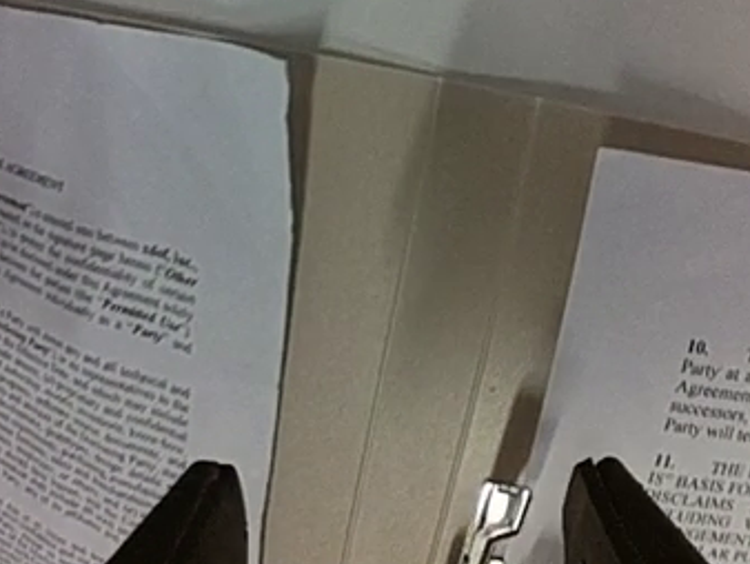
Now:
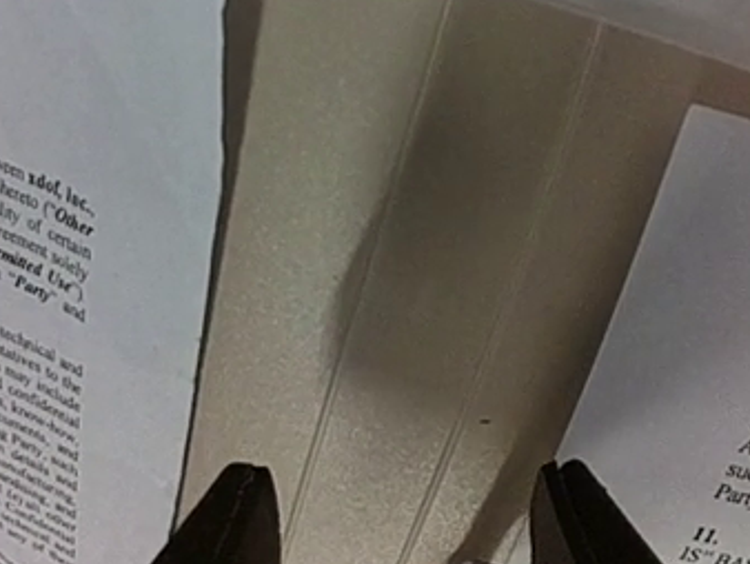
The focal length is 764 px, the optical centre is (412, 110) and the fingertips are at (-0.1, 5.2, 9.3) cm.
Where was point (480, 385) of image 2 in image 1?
[485, 363]
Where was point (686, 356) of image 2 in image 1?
[625, 323]
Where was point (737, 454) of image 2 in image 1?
[675, 393]
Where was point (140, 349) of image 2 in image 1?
[236, 369]
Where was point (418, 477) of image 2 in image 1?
[449, 438]
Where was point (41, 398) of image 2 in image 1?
[154, 421]
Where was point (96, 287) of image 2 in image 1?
[200, 325]
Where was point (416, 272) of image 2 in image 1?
[431, 286]
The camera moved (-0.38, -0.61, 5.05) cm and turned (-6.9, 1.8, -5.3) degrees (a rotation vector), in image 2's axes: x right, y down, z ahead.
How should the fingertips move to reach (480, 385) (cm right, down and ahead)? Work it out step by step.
In image 1: (485, 363)
Lens distortion: small
Without the rotation = (485, 363) rotated by (6.9, -1.8, 5.3) degrees = (440, 268)
Disparity in y = 268 - 385 = -117 px
Pixels from centre = 268 - 110 = 158 px
Depth = (focal length × move down - pixels from centre × move ahead) / disparity = (764 × (-0.61) - 158 × 5.05) / (-117) = (-466.04 - 797.9) / (-117) = -1263.94 / (-117) = 10.8 cm
Right of the camera ≈ 1.0 cm
Down from the camera ≈ 4.1 cm
From the fingertips = (right, down, depth) - fingertips = (1.0, 4.1, 10.8) - (-0.1, 5.2, 9.3) = (1.1, -1.1, 1.5) cm
Between the fingers? no
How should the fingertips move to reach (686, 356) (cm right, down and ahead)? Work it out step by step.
In image 1: (625, 323)
Lens distortion: large, but it has little effect on this depth
Without the rotation = (625, 323) rotated by (6.9, -1.8, 5.3) degrees = (578, 242)
Disparity in y = 242 - 356 = -114 px
Pixels from centre = 242 - 110 = 132 px
Depth = (focal length × move down - pixels from centre × move ahead) / disparity = (764 × (-0.61) - 132 × 5.05) / (-114) = (-466.04 - 666.6) / (-114) = -1132.64 / (-114) = 9.9 cm
Right of the camera ≈ 3.9 cm
Down from the camera ≈ 3.5 cm
From the fingertips = (right, down, depth) - fingertips = (3.9, 3.5, 9.9) - (-0.1, 5.2, 9.3) = (4.0, -1.7, 0.6) cm
Between the fingers? maybe
